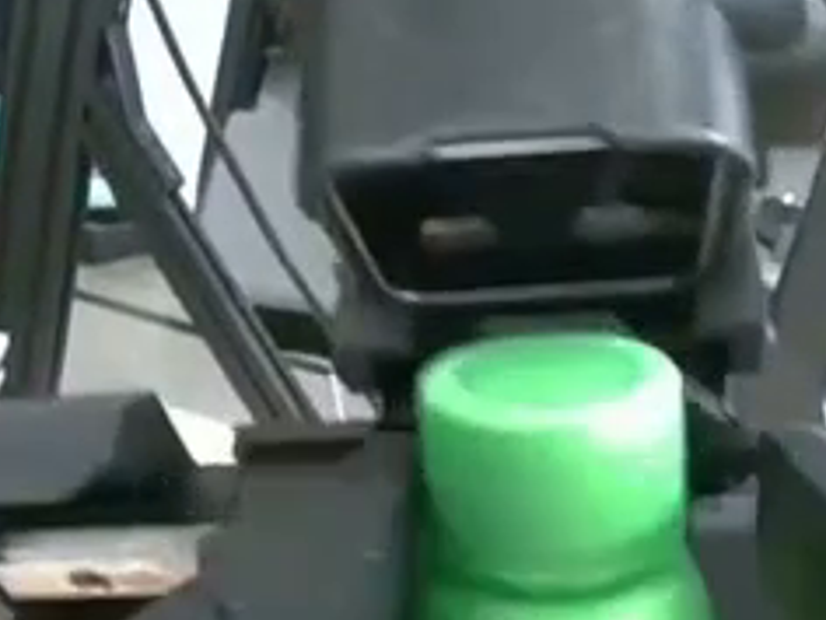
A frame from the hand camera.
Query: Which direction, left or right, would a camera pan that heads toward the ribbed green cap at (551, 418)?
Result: right
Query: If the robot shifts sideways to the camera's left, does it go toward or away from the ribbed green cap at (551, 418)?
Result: away from
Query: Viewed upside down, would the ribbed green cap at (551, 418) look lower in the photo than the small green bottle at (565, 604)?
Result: yes
